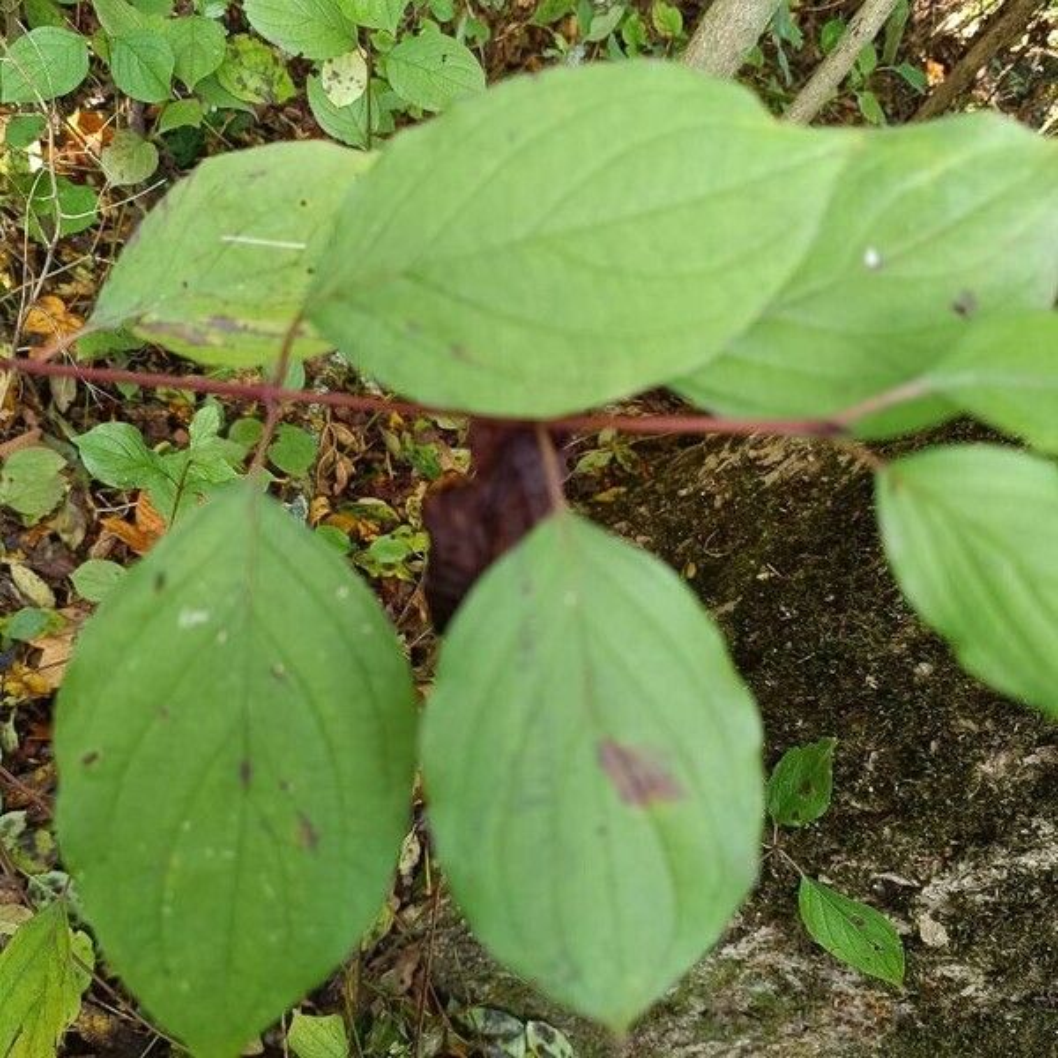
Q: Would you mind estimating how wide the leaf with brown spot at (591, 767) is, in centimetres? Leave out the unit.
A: 4.0
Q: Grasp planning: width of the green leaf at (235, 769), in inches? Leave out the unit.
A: 1.8
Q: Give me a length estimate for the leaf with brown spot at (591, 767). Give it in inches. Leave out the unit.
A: 2.5
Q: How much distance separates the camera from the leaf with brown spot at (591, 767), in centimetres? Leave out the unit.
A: 19.6
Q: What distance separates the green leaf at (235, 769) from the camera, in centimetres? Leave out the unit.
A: 21.6
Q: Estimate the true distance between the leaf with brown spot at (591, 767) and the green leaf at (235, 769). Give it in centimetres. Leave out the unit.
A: 5.0
